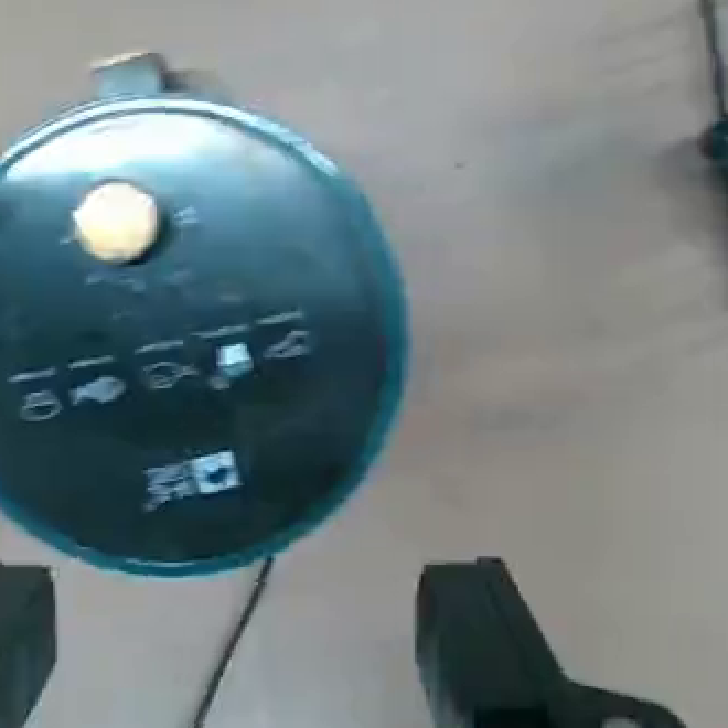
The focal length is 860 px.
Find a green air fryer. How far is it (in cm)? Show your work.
Pixel: (159, 329)
Edges: (5, 513), (324, 154)
Apparent span = √((324 − 5)² + (513 − 154)²) = 480 px
True span ≈ 21.0 cm
Distance from the camera = focal length × true span / apparent span = 860 × 21.0 / 480 = 37.6 cm
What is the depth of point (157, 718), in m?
0.665
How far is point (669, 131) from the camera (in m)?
0.599
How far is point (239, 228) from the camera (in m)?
0.358
